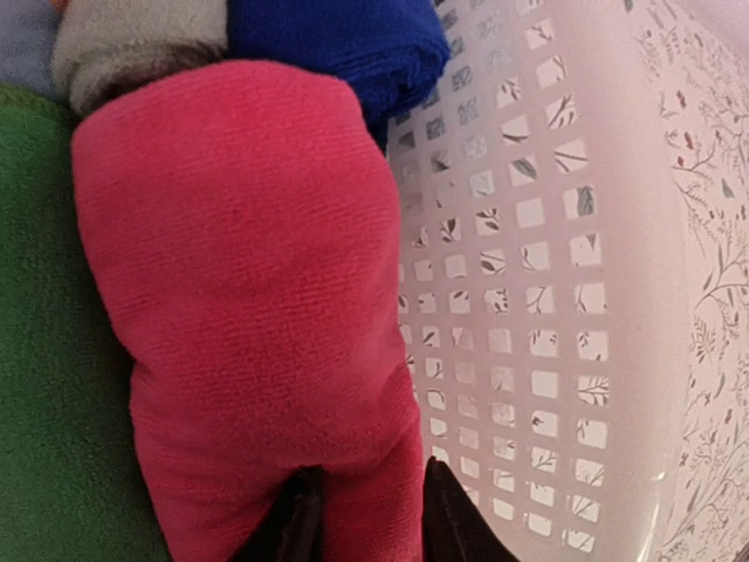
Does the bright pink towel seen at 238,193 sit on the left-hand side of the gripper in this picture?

yes

